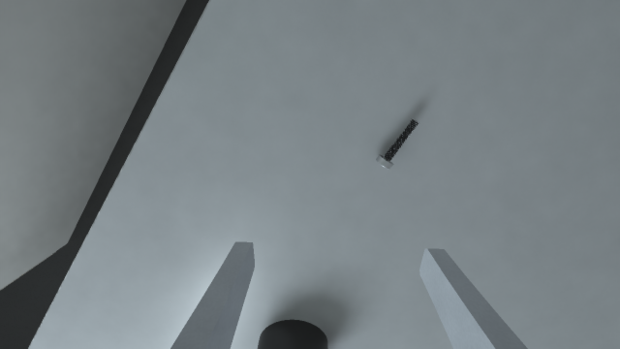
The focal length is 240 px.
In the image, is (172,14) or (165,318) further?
(172,14)

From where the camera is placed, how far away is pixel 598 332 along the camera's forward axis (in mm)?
307

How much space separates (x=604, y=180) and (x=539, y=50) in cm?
14.8

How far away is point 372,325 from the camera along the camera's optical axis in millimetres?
308

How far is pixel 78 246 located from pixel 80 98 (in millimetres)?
826

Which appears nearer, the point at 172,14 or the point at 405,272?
the point at 405,272

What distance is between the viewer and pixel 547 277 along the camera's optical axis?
0.273 metres

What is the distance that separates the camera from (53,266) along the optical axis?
111.0cm

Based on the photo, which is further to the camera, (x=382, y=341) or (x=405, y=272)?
(x=382, y=341)

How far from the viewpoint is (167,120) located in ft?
0.692

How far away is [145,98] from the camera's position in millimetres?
814

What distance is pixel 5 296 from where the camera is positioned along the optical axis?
3.906 feet

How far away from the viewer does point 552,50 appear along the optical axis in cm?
18.6

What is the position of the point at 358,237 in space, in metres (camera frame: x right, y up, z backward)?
(0.052, -0.066, -0.256)

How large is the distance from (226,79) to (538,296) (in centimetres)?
41.4

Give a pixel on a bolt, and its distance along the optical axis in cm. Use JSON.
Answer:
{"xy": [396, 144], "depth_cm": 20.6}

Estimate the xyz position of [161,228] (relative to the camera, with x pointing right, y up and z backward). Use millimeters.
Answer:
(-158, -57, -255)

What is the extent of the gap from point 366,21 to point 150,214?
0.268 metres
